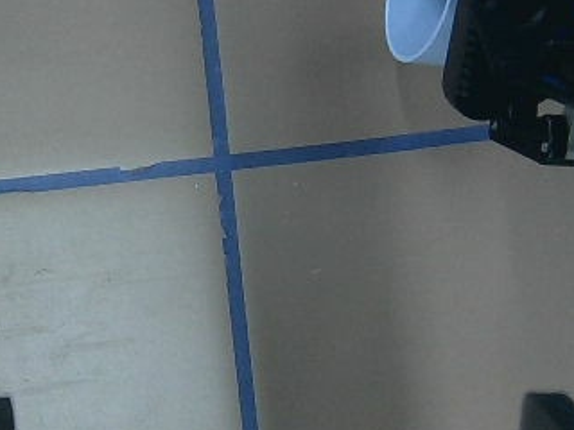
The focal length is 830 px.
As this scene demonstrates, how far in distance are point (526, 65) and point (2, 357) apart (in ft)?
1.151

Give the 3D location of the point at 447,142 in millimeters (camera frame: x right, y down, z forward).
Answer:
(98, -45, 524)

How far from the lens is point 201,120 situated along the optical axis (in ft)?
1.658

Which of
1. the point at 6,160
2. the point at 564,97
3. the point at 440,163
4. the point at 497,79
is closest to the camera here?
the point at 564,97

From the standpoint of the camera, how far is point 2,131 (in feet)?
1.612

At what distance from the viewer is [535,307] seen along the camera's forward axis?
0.534 meters

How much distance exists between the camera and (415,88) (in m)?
0.520

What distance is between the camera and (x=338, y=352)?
20.45 inches

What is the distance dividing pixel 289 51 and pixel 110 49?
0.360 ft

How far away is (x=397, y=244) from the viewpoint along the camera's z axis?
1.714 feet

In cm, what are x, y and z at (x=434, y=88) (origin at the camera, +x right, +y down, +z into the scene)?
(9.0, -7.8, 52.2)

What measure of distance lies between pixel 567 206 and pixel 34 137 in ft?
1.087

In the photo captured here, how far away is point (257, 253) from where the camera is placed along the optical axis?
20.17 inches

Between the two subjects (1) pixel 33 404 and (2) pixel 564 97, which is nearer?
(2) pixel 564 97

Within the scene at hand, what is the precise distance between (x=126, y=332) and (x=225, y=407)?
77 mm

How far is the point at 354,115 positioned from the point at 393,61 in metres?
0.041

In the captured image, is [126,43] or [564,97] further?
[126,43]

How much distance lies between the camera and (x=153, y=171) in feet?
1.647

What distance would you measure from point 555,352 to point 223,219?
22.2 centimetres

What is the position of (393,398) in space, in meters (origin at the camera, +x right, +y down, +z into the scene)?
(0.065, 0.114, 0.524)

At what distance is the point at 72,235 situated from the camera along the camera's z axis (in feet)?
1.636

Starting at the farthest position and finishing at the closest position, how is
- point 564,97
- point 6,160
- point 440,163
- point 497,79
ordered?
1. point 440,163
2. point 6,160
3. point 497,79
4. point 564,97

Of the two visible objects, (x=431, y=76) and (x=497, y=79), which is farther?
(x=431, y=76)
